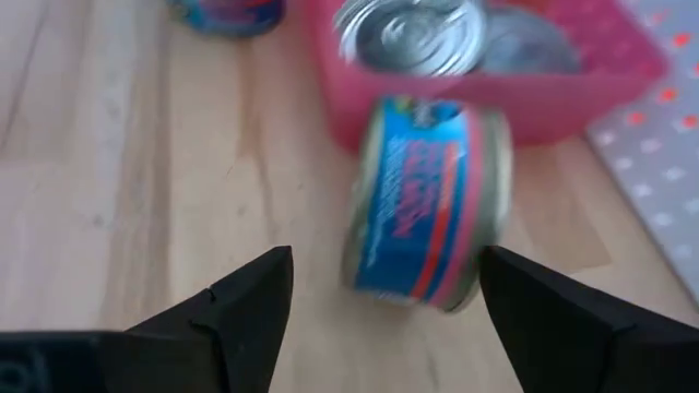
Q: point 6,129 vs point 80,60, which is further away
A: point 80,60
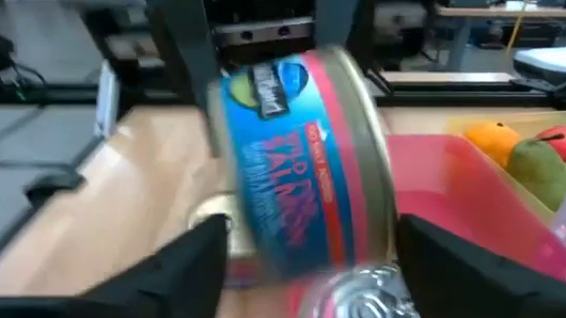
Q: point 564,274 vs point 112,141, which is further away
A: point 112,141
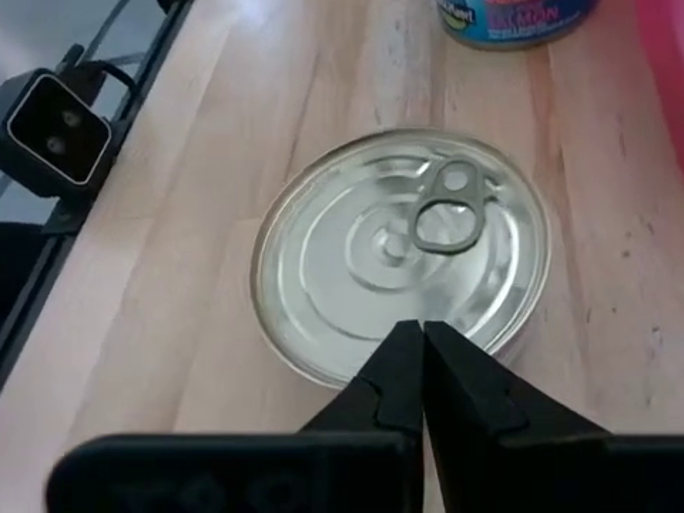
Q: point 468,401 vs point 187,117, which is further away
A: point 187,117
